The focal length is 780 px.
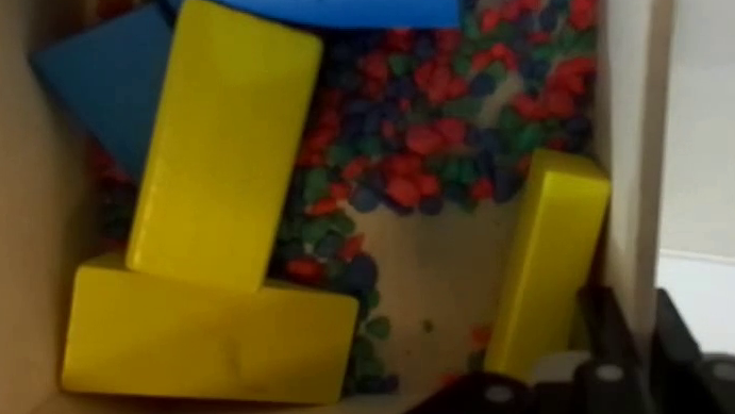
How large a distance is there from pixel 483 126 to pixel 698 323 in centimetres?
23.4

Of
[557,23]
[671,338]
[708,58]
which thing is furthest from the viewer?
[708,58]

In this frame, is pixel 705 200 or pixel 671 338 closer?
pixel 671 338

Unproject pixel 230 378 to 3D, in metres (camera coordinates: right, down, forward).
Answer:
(-0.034, 0.043, 0.200)

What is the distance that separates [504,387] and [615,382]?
0.059ft

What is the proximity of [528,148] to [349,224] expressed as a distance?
0.051 m

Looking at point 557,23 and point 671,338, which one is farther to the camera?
point 557,23

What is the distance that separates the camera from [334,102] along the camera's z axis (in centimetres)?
20.6

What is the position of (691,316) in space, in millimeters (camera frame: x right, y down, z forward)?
(164, 55, 374)

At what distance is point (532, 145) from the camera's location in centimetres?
20.1

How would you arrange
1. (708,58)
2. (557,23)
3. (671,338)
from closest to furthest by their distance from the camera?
1. (671,338)
2. (557,23)
3. (708,58)

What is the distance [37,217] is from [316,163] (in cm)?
6.6

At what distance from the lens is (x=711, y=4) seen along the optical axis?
336 mm

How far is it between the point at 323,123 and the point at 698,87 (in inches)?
8.46

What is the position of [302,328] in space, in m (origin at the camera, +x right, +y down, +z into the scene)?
(-0.016, 0.031, 0.202)

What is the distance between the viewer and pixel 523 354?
0.177m

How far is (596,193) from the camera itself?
0.171 metres

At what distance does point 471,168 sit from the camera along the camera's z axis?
0.204 m

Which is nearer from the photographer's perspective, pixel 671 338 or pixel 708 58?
pixel 671 338

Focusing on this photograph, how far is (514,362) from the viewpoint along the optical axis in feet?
0.583

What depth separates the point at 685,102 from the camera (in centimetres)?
34.8

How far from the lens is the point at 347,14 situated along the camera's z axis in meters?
0.183

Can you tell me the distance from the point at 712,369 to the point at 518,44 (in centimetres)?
10.5
